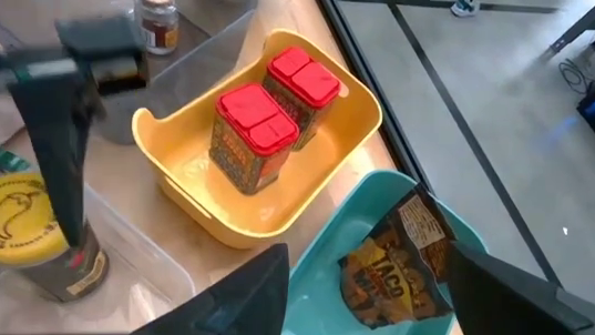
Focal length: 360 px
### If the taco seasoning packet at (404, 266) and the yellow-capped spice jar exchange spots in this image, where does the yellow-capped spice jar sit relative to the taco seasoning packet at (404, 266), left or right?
right

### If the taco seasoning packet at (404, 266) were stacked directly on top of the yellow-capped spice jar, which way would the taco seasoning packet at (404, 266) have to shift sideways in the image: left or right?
left

